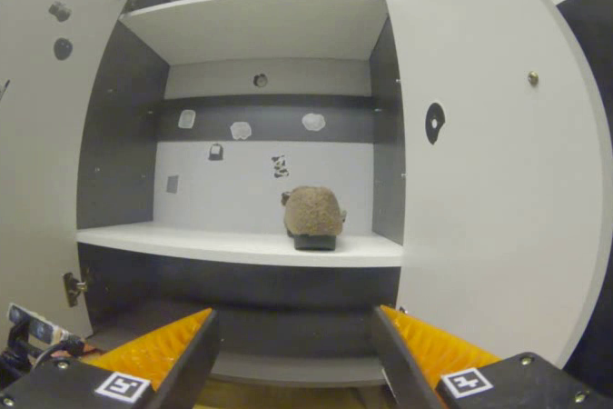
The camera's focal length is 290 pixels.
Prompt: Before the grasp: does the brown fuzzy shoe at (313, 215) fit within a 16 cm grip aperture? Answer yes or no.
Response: Yes.

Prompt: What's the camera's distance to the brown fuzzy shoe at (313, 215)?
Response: Approx. 355 mm.

